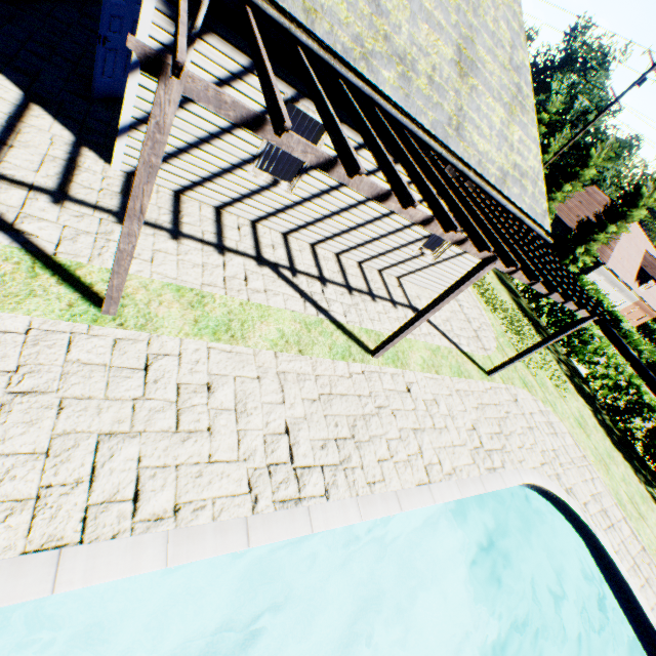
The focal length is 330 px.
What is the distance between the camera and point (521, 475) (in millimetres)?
7570

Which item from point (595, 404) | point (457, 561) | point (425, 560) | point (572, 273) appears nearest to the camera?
point (425, 560)

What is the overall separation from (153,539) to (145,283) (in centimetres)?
331

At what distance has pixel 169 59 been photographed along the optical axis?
2.39 meters

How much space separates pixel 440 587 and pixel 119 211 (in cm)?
1061

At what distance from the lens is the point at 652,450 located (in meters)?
12.9

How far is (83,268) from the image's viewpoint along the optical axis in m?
4.38

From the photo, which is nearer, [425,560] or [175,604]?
[175,604]

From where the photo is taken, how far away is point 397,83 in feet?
18.7

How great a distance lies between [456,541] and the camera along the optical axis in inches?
365

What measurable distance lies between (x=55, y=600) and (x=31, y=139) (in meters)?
6.53

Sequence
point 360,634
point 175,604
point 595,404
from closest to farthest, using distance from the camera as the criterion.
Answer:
1. point 175,604
2. point 360,634
3. point 595,404

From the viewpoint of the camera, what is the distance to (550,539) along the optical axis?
341 inches

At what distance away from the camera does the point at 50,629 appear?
4.04 meters

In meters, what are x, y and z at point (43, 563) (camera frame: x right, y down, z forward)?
(-2.31, 1.91, 2.66)

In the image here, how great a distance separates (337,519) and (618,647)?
868 centimetres

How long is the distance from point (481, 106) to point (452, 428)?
7.09 metres

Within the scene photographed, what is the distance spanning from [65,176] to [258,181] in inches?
123

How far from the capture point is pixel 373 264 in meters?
9.38

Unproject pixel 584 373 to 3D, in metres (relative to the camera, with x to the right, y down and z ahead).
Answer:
(11.87, 2.11, 15.16)

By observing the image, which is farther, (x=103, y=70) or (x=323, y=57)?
(x=103, y=70)

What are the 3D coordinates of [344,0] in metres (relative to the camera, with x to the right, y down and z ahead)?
(0.26, -4.95, 4.96)

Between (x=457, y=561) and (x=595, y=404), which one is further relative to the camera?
(x=595, y=404)
